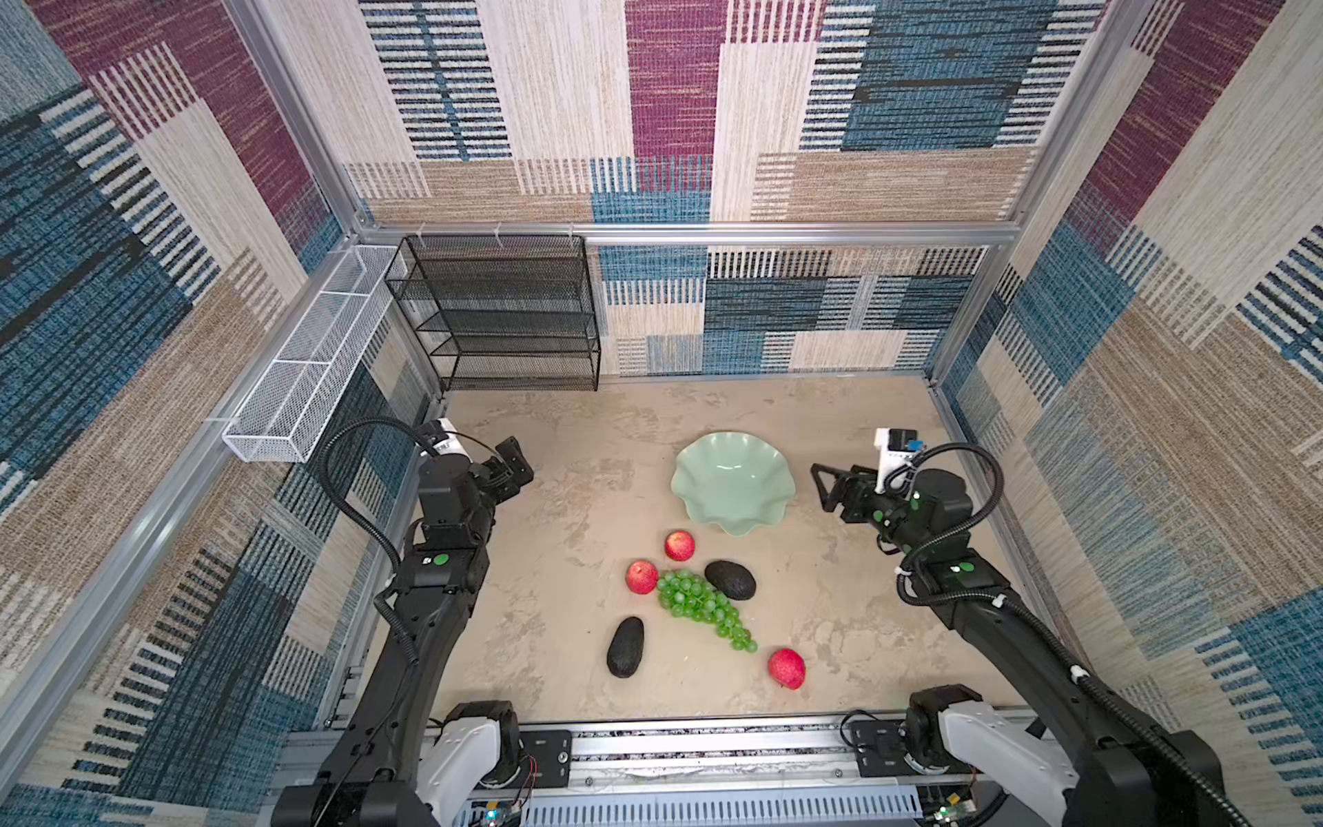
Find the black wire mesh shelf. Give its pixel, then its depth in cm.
(482, 311), 112.5 cm
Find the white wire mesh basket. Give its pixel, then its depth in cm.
(281, 420), 71.4 cm
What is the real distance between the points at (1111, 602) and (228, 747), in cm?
124.9
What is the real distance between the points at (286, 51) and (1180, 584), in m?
1.425
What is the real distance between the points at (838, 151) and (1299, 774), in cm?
97.3
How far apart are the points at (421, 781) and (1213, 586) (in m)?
0.929
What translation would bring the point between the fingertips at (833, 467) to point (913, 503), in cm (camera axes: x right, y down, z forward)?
4.0, 3.1, -18.2
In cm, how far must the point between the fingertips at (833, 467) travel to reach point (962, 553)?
22.7
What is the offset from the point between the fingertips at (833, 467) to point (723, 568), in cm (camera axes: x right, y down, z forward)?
-16.6, 17.8, 6.9
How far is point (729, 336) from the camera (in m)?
1.197
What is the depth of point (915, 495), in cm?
63.4
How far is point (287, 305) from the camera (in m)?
0.794
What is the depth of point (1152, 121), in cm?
70.4
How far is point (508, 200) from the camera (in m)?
0.927
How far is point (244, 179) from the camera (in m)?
0.716
